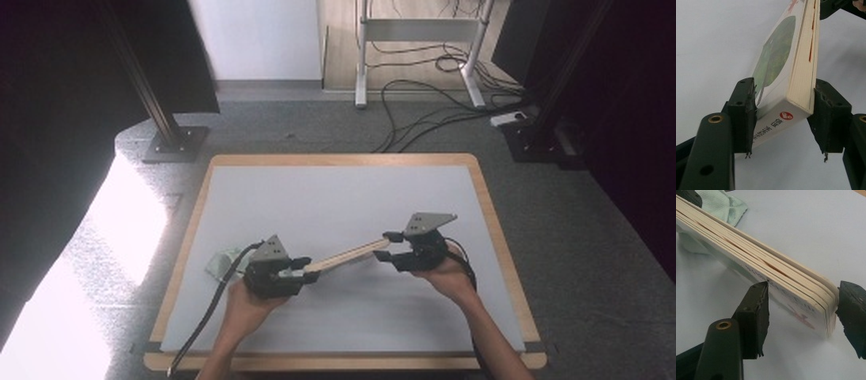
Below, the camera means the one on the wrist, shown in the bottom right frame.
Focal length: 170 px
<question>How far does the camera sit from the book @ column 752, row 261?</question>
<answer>10.4 centimeters</answer>
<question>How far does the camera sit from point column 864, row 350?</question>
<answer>6.9 centimeters</answer>
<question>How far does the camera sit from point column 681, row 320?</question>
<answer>22.2 centimeters</answer>
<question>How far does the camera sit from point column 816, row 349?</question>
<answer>18.1 centimeters</answer>
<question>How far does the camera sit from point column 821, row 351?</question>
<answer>17.9 centimeters</answer>
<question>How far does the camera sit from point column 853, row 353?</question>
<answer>17.3 centimeters</answer>
